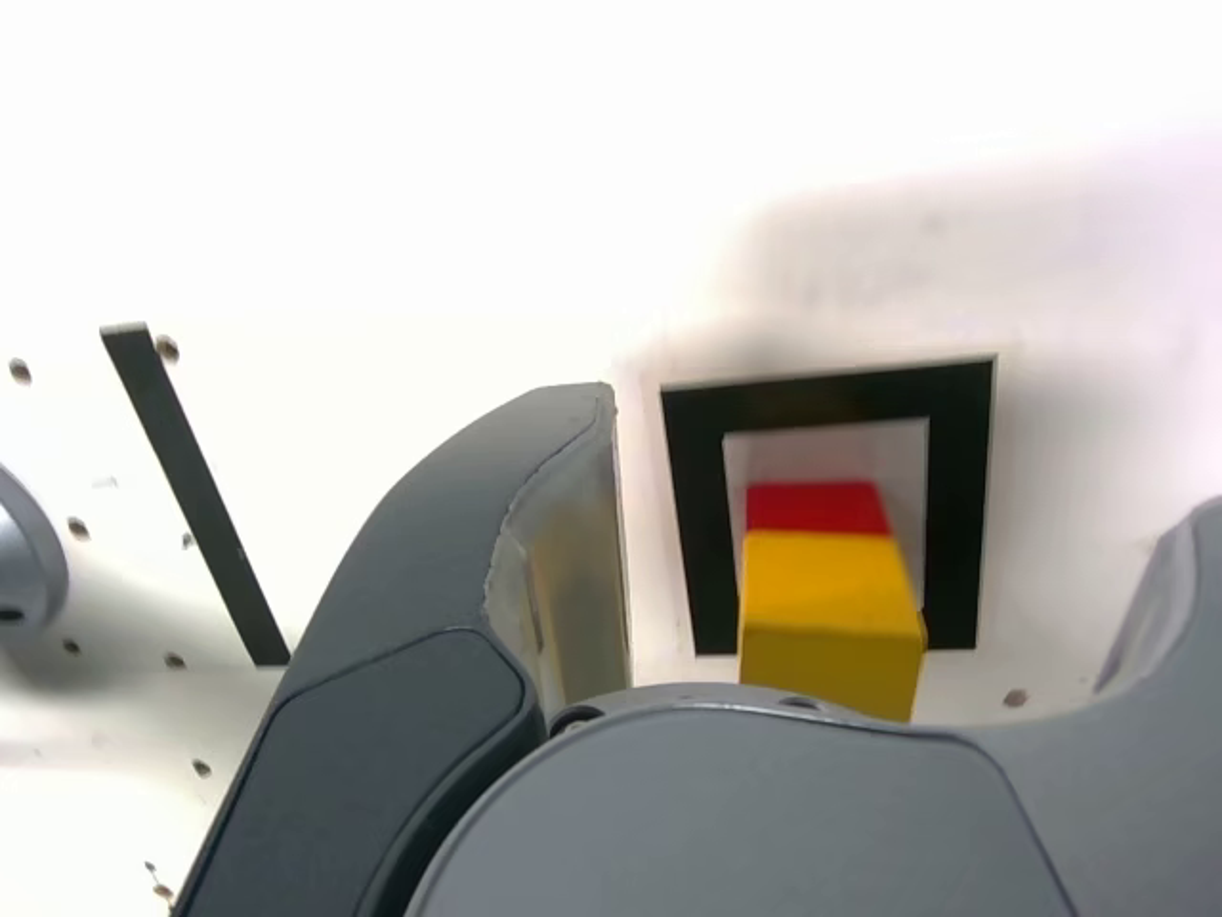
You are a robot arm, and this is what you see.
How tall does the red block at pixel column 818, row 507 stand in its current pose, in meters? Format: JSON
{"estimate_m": 0.025}

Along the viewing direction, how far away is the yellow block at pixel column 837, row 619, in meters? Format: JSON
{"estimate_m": 0.177}

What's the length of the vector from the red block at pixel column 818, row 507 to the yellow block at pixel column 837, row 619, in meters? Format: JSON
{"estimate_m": 0.054}

